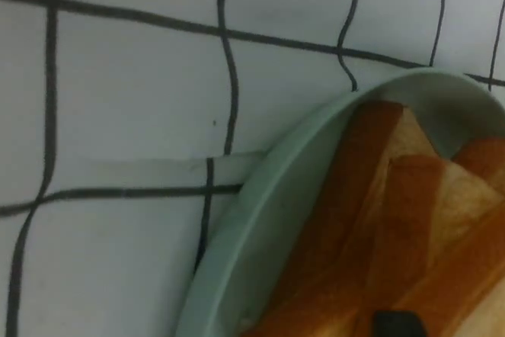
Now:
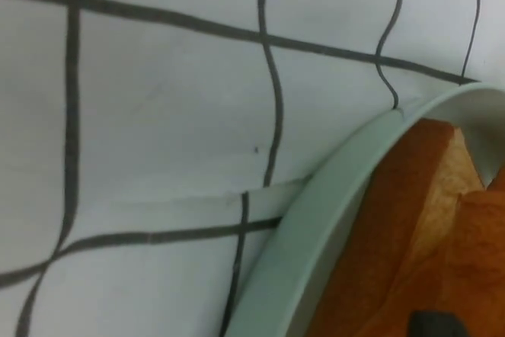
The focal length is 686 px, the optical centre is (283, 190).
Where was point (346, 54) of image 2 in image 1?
[306, 46]
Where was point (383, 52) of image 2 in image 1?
[345, 45]
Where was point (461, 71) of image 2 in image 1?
[428, 61]
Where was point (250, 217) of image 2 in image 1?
[215, 181]
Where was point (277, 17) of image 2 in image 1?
[235, 14]
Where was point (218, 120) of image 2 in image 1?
[181, 99]
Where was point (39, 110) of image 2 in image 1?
[24, 87]
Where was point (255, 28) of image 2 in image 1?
[215, 24]
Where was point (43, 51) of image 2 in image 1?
[26, 42]
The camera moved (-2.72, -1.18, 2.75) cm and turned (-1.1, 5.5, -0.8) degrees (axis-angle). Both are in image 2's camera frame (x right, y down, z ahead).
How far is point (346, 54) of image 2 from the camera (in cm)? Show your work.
In image 1: (306, 46)
Lens distortion: small
Without the rotation = (306, 46) rotated by (1.1, -5.5, 0.8) degrees = (242, 32)
Shift in x = 242 − 346 = -104 px
Pixels from centre = 242 − 283 = -41 px
Depth = (focal length × move right − pixels from centre × move ahead) ÷ shift = (686 × (-2.72) − (-41) × 2.75) ÷ (-104) = (-1865.92 − (-112.75)) ÷ (-104) = -1753.17 ÷ (-104) = 16.9 cm
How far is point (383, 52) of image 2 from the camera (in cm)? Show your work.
In image 1: (345, 45)
Lens distortion: small
Without the rotation = (345, 45) rotated by (1.1, -5.5, 0.8) degrees = (281, 32)
Shift in x = 281 − 383 = -102 px
Pixels from centre = 281 − 283 = -2 px
Depth = (focal length × move right − pixels from centre × move ahead) ÷ shift = (686 × (-2.72) − (-2) × 2.75) ÷ (-102) = (-1865.92 − (-5.5)) ÷ (-102) = -1860.42 ÷ (-102) = 18.2 cm
